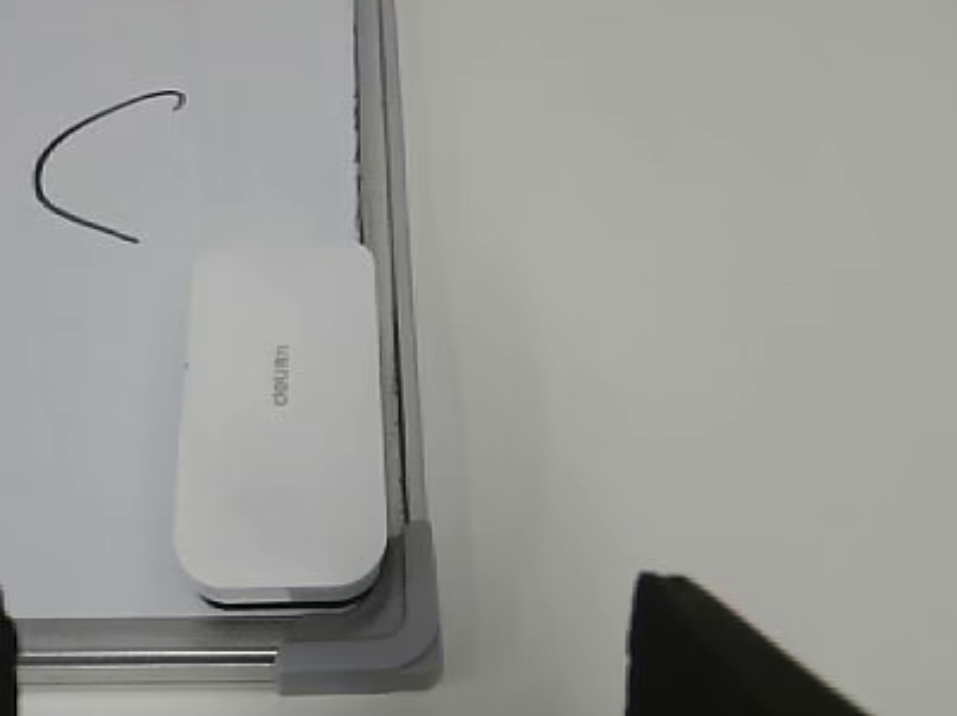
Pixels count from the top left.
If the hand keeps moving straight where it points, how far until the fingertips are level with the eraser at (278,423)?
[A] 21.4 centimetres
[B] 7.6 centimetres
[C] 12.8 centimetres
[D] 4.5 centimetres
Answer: A
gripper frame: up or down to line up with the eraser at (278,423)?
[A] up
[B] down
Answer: B
